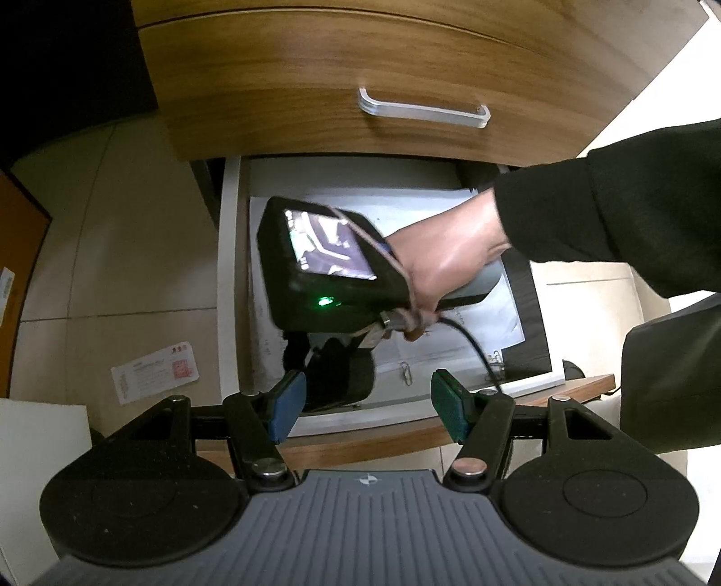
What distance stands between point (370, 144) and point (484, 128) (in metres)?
0.102

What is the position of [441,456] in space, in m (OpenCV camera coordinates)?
(0.099, 0.236, 0.460)

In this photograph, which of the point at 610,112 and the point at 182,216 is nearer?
the point at 610,112

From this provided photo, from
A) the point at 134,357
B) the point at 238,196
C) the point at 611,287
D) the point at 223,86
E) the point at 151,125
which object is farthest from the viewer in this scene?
the point at 611,287

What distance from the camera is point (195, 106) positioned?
18.8cm

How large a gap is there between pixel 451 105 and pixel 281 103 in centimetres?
13.0

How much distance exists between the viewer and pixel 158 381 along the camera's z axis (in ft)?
1.377

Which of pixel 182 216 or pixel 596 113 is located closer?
pixel 596 113

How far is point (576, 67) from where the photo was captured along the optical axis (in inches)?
7.35

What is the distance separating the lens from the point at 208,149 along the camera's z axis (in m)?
0.234

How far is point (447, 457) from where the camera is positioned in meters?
0.462

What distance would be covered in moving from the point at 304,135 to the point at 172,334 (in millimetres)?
371

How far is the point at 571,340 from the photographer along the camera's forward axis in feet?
1.965

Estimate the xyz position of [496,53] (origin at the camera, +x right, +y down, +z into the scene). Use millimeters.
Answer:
(85, -172, 180)

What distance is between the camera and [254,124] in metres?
0.221

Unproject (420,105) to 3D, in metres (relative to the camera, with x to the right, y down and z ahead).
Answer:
(0.034, -0.148, 0.226)

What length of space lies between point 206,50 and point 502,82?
0.212m

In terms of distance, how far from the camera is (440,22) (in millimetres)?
155

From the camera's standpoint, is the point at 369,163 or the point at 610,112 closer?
the point at 610,112

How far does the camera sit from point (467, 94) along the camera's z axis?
22.0 cm

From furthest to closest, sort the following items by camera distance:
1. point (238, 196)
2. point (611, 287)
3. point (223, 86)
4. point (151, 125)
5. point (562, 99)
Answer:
point (611, 287) > point (151, 125) > point (238, 196) > point (562, 99) > point (223, 86)

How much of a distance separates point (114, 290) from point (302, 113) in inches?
18.06

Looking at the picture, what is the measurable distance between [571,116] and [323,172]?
0.318 metres
